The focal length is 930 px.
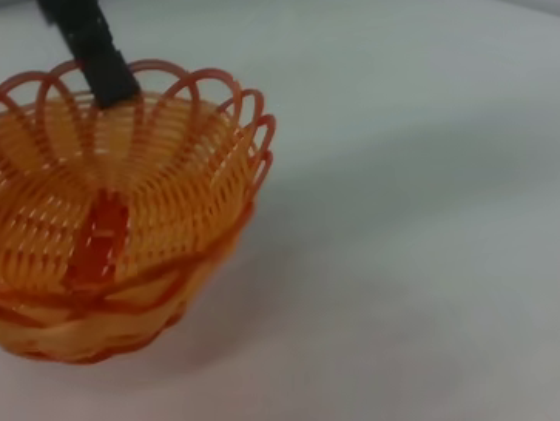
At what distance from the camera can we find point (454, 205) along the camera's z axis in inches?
16.97

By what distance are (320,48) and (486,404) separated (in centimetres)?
37.9

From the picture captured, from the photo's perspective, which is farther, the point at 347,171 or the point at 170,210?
the point at 347,171

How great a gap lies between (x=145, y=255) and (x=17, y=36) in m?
0.43

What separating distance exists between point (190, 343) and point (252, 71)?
299 millimetres

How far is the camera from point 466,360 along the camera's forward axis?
33.2 cm

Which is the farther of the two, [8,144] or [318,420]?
[8,144]

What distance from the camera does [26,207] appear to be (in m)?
0.39

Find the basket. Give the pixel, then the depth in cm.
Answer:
(76, 244), 38.0 cm

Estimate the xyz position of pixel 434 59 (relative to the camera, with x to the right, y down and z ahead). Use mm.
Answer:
(100, -98, 605)

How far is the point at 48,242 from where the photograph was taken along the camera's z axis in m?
0.38

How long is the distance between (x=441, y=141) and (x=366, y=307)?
157 millimetres

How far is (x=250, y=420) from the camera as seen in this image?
0.32 meters

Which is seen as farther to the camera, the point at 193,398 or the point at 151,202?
the point at 151,202

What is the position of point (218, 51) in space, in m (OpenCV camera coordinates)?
(-0.044, -0.114, 0.664)

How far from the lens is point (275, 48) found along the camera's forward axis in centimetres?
65.6

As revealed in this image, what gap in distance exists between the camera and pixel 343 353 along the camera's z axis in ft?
1.12

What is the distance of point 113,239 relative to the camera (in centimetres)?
38.4
